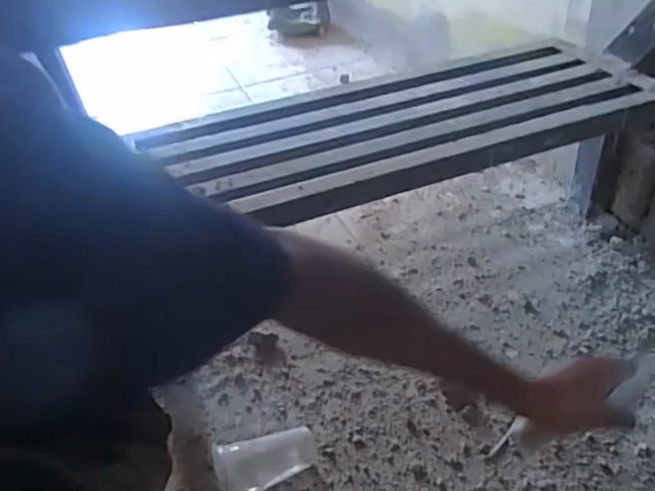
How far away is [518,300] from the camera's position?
747mm

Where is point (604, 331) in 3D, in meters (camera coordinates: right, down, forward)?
(0.365, 0.112, 0.679)

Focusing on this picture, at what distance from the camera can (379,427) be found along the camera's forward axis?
0.622 metres

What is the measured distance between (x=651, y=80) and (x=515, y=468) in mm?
498

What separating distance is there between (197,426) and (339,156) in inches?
13.78

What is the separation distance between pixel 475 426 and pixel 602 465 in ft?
0.464

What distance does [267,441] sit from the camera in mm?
571

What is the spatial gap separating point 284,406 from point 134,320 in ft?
1.213

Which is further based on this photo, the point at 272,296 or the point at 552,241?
the point at 552,241

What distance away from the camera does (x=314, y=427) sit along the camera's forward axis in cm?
63.2

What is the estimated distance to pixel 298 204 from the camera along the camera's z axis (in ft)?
1.832

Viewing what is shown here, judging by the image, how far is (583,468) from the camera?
541 mm

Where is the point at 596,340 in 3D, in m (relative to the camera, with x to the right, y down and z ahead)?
(0.349, 0.123, 0.671)

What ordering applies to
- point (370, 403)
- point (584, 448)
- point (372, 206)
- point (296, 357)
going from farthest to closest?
point (372, 206)
point (296, 357)
point (370, 403)
point (584, 448)

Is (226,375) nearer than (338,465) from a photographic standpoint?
No

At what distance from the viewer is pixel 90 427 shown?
0.361 m

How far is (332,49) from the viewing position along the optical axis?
1.602m

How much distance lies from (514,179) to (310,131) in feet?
1.543

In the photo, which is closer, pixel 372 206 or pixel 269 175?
pixel 269 175

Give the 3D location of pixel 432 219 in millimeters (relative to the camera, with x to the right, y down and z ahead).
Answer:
(180, -43, 922)

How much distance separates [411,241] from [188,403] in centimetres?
41.0

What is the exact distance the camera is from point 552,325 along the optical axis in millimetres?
703

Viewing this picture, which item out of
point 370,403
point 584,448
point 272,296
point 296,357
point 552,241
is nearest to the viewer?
point 272,296
